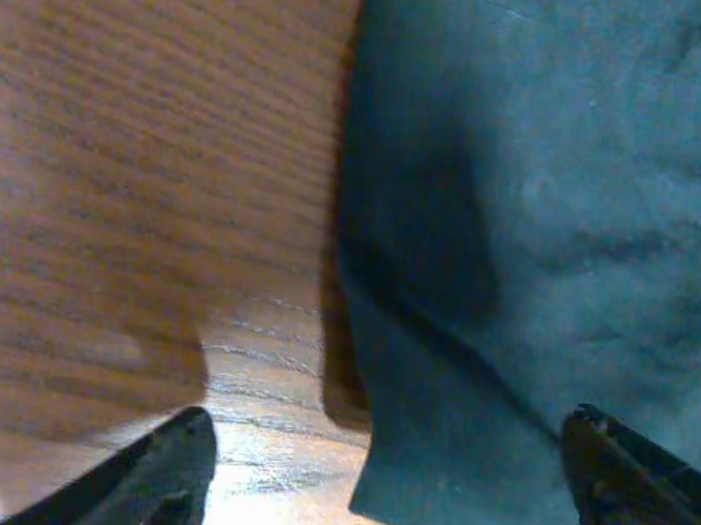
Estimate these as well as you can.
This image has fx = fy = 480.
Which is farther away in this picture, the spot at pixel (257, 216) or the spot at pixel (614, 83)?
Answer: the spot at pixel (614, 83)
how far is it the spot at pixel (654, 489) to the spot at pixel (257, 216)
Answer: roughly 87 mm
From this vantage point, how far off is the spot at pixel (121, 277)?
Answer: roughly 98 mm
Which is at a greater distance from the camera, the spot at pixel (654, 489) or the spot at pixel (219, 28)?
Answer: the spot at pixel (219, 28)
